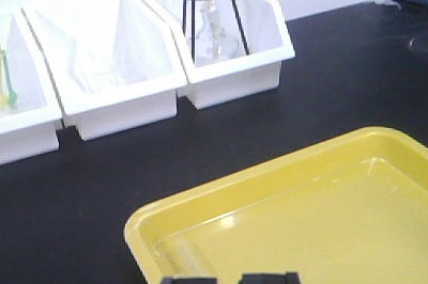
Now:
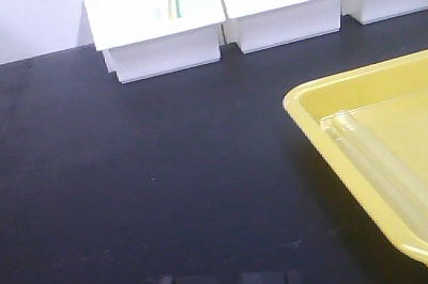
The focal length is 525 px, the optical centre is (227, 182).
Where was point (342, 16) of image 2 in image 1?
[179, 99]
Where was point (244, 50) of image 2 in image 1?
[83, 137]
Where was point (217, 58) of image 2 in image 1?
[55, 147]
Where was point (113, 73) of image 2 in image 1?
out of view
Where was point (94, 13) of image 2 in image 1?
out of view
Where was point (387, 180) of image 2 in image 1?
out of view
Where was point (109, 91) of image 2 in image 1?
out of view
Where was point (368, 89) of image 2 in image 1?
[201, 208]
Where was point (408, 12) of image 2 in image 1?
[236, 97]
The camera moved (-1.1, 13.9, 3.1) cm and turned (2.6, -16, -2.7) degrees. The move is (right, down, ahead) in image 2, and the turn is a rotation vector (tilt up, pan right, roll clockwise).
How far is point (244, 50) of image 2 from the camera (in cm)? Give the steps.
Same point in image 1: (83, 137)
Lens distortion: small
Corrected for the turn = (83, 137) rotated by (-2.6, 16, 2.7) degrees = (235, 159)
Parallax in y = 159 - 50 = 109 px
Pixels from centre = 159 - 182 = -23 px
Depth = (focal length · move down - pixels from centre · move ahead) / parallax = (525 · 13.9 - (-23) · 3.1) / 109 = (7297.5 - (-71.3)) / 109 = 7368.8 / 109 = 67.6 cm
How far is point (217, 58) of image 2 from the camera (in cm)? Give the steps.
Same point in image 1: (55, 147)
Lens distortion: small
Corrected for the turn = (55, 147) rotated by (-2.6, 16, 2.7) degrees = (209, 168)
Parallax in y = 168 - 58 = 110 px
Pixels from centre = 168 - 182 = -14 px
Depth = (focal length · move down - pixels from centre · move ahead) / parallax = (525 · 13.9 - (-14) · 3.1) / 110 = (7297.5 - (-43.4)) / 110 = 7340.9 / 110 = 66.7 cm
